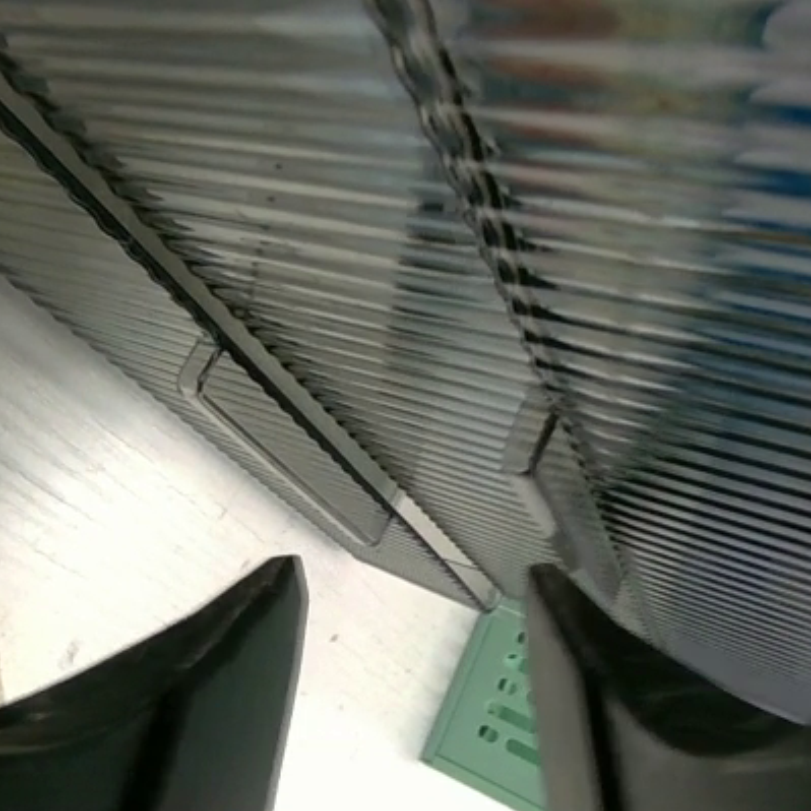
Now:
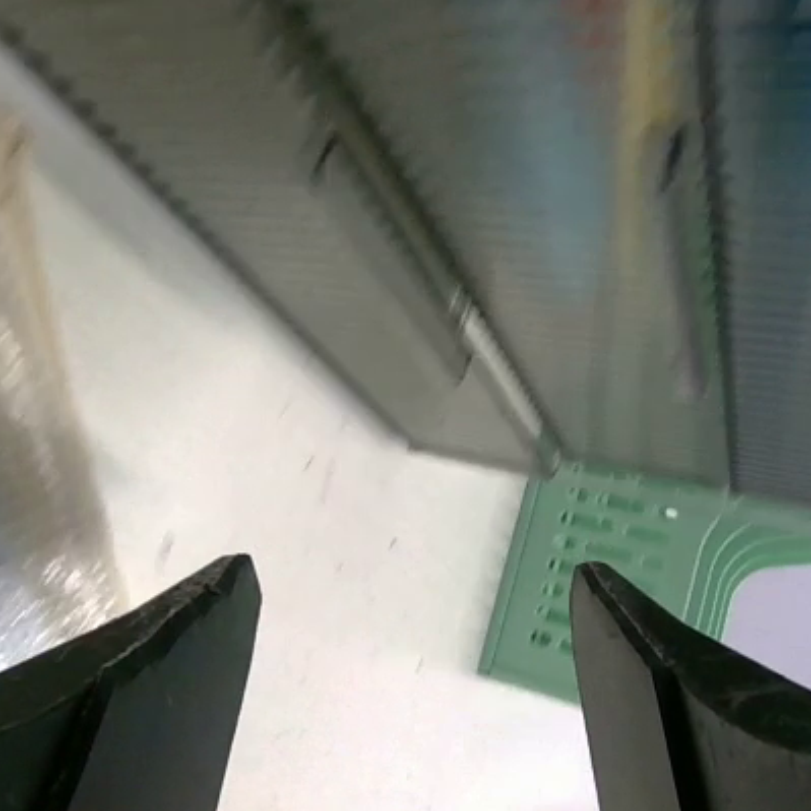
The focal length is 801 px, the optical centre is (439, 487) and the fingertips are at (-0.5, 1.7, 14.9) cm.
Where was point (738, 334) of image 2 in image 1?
[632, 549]
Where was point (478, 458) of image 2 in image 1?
[419, 583]
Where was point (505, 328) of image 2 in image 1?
[424, 502]
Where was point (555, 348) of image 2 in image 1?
[480, 521]
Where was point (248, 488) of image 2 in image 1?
[169, 595]
